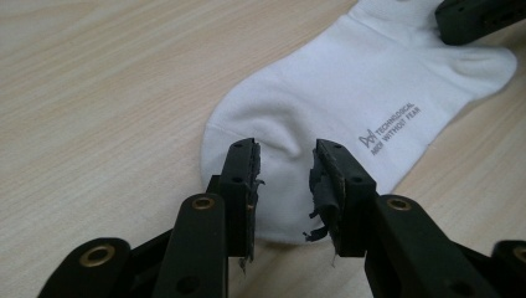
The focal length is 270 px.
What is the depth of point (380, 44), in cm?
15.7
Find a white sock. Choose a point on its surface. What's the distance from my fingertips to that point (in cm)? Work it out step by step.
Where the fingertips would meet: at (286, 167), depth ≈ 11.4 cm
White sock: at (367, 91), depth ≈ 14.0 cm
Forward = object depth − fingertip depth = 14.0 − 11.4 = 2.6 cm
Right of the fingertips ≈ 4.5 cm
Down from the fingertips ≈ -3.8 cm
Total distance = √(forward² + right² + down²) = √(2.6² + 4.5² + (-3.8)²) = 6.4 cm
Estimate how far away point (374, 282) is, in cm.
6.7
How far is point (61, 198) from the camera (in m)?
0.102
